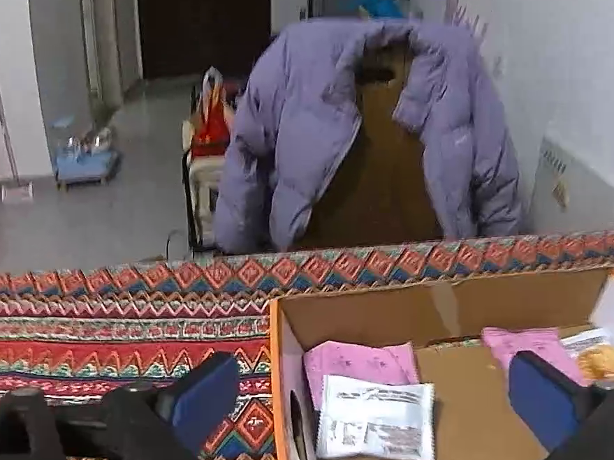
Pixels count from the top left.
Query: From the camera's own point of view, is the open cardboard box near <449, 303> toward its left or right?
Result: right
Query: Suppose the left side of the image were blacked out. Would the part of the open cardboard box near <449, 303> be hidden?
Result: no
